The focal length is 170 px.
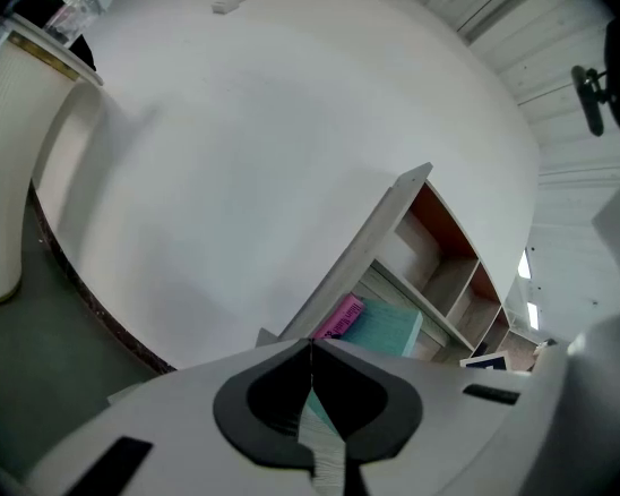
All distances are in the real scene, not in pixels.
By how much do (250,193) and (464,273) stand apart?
64.0 centimetres

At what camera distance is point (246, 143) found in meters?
0.399

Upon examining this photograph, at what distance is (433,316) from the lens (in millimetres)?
422

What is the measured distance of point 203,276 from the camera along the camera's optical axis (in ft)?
1.359

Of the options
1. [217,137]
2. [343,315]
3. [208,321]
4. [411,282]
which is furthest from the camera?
[411,282]

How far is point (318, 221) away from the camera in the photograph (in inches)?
17.39

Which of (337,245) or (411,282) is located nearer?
(337,245)

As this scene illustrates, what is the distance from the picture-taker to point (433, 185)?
0.479 metres

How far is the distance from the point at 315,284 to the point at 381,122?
1.727 feet

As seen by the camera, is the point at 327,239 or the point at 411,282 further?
the point at 411,282

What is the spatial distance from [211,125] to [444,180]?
29.34 inches

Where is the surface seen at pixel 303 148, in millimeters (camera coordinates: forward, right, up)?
(420, -16, 262)

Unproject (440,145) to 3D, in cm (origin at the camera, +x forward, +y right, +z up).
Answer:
(47.1, 45.9, 36.9)

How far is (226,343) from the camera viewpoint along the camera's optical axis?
1.428 ft

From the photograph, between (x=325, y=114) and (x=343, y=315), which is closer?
(x=343, y=315)

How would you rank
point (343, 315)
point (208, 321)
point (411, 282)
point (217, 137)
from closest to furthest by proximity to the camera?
point (343, 315) < point (217, 137) < point (208, 321) < point (411, 282)

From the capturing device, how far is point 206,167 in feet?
1.284

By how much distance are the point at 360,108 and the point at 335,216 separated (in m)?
0.351

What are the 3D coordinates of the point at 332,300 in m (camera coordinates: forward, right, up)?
(0.342, 0.046, -0.109)

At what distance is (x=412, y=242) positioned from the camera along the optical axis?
1.585 ft

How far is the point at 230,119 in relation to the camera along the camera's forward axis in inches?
15.20

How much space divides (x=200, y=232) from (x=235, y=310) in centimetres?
23.2

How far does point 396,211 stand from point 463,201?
1.377 ft
